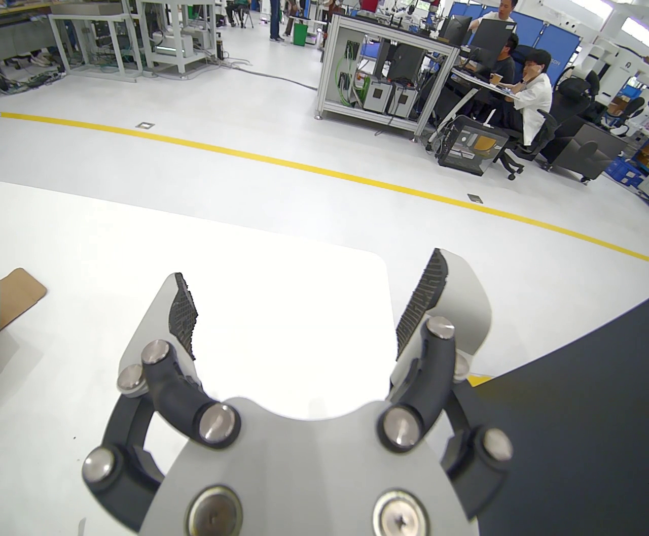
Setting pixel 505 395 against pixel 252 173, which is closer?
pixel 505 395

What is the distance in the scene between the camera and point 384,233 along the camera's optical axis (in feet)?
5.057

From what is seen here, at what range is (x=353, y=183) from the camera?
73.72 inches

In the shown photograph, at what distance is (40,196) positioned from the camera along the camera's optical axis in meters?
0.426

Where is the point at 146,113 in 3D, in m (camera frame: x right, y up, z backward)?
(-1.524, 1.356, -2.172)

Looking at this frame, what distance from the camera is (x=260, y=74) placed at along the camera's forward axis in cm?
349.3

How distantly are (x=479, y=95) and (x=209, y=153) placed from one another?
2547mm

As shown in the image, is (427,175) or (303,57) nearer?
(427,175)

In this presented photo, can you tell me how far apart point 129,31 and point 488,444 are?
4380 mm

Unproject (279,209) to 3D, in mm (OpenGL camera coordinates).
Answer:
(-209, 317, -1531)

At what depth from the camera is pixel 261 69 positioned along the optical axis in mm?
3655

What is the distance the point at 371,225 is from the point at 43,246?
4.822 feet

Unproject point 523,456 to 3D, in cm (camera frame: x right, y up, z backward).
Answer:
(57.8, -53.2, -59.3)

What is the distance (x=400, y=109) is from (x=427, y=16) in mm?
987

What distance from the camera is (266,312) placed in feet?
1.132

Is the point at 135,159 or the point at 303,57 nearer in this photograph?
the point at 135,159

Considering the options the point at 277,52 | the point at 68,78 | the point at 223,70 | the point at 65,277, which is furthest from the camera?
the point at 277,52

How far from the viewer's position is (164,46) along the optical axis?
287.8cm

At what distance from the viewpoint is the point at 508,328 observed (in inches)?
48.55

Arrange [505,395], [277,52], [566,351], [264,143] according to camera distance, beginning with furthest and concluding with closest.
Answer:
[277,52] > [264,143] > [505,395] > [566,351]

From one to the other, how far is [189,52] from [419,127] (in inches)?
119.24

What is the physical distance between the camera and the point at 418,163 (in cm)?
232.5

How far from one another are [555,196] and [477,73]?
5.274ft
